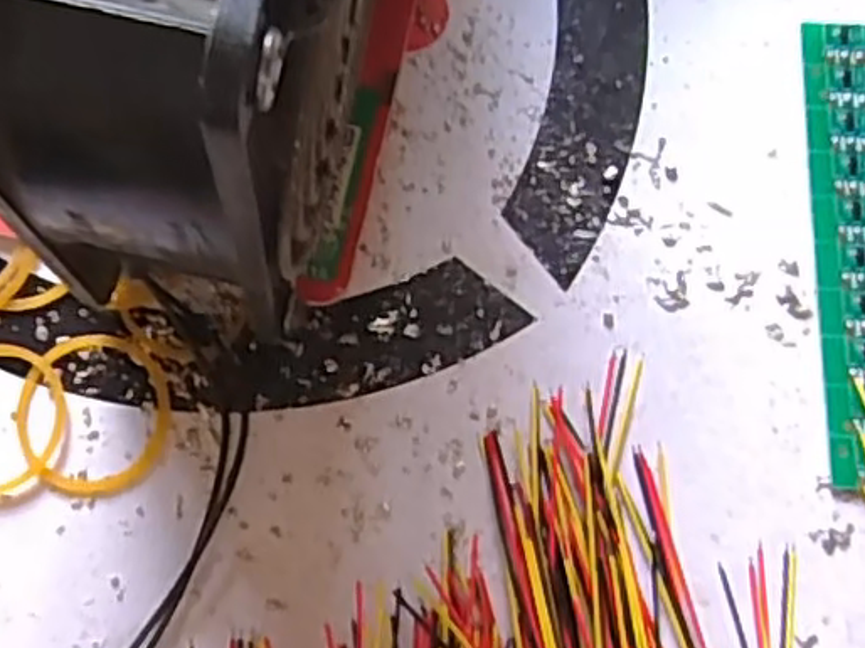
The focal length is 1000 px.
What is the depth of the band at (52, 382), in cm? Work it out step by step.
Edge pixels: (93, 334), (93, 500)
Physical span: about 3.3 cm
Span in pixels = 500 - 334 = 166 px
Depth = focal length * physical span / span in pixels = 1000 * 3.3 / 166 = 19.9 cm
